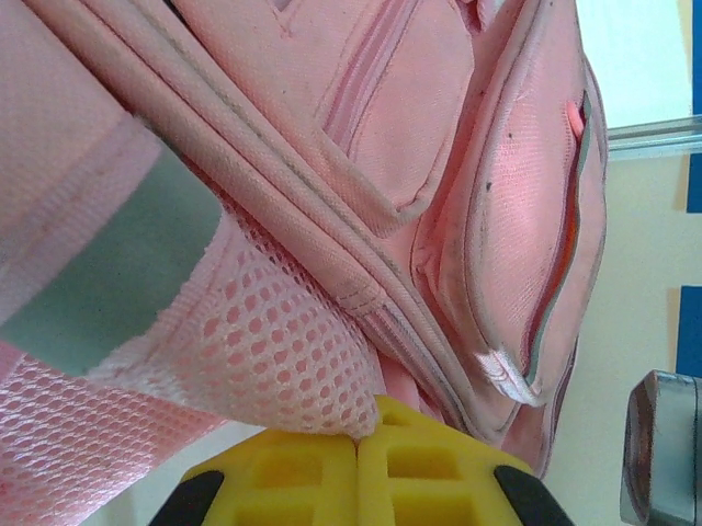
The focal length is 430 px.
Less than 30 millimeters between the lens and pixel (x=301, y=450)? No.
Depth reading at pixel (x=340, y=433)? About 72 millimeters.
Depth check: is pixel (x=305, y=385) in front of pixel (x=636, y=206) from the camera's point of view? Yes.
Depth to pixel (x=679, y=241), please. About 612 millimeters.
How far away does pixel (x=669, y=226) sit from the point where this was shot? About 626 millimeters.
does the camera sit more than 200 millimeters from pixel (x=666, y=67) Yes.
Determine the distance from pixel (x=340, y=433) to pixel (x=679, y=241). About 720 millimeters.
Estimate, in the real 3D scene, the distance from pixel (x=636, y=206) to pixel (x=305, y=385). About 751 millimeters.
